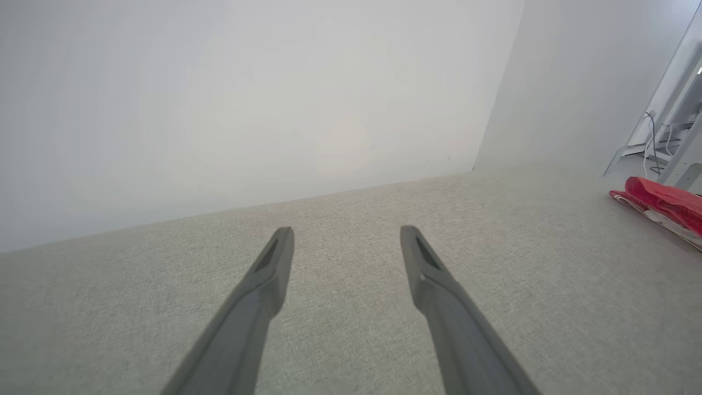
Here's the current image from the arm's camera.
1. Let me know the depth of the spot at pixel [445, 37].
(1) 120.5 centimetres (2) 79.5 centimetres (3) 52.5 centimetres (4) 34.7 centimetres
(3) 52.5 centimetres
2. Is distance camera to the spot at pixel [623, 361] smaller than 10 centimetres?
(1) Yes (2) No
(2) No
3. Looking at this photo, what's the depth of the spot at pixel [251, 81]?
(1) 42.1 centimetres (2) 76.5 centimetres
(1) 42.1 centimetres
